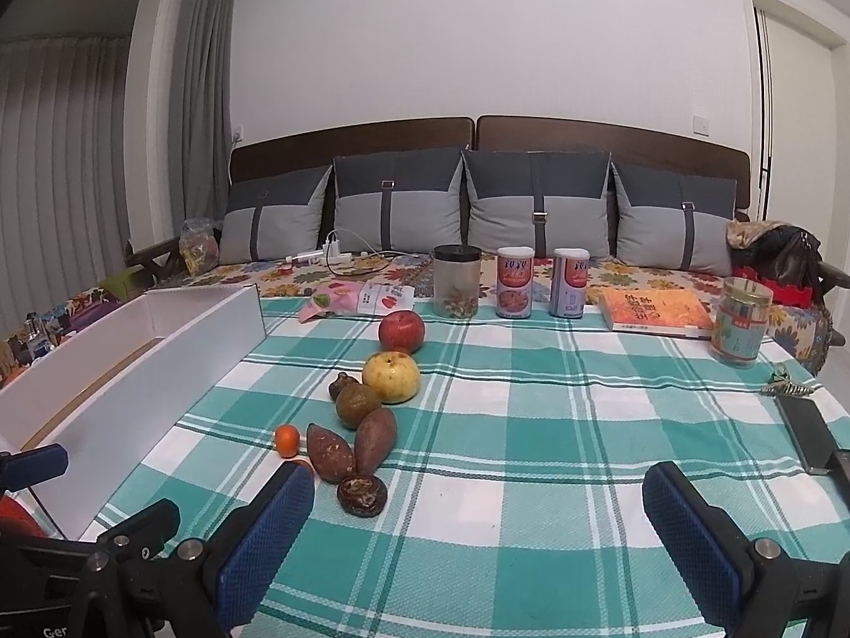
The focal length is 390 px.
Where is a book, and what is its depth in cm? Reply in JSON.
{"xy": [640, 312], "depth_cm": 65.7}
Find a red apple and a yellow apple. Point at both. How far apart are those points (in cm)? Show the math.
Red apple: at (401, 331), depth: about 53.7 cm
Yellow apple: at (391, 375), depth: about 42.9 cm
Difference across the image: about 5.4 cm
Depth difference = 53.7 - 42.9 = 10.8 cm
Distance = sqrt(difference across the image^2 + depth difference^2) = sqrt(5.4^2 + 10.8^2) = 12.1 cm
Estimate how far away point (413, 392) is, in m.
0.448
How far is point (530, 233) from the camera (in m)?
1.398
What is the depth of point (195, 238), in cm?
134.5
